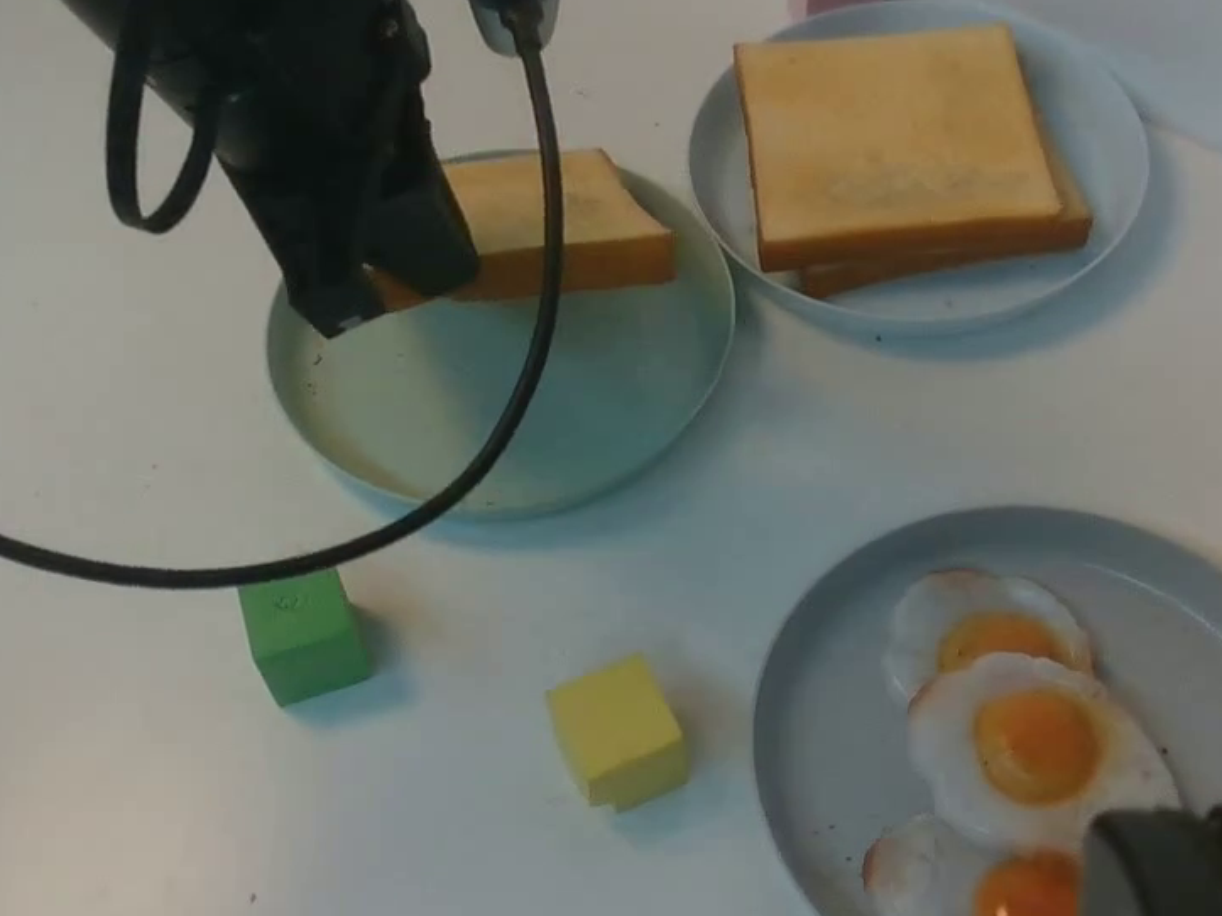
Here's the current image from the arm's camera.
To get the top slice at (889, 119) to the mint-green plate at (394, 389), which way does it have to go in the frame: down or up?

down

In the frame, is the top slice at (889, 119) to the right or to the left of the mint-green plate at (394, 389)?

right

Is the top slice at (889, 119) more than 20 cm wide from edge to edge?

nope

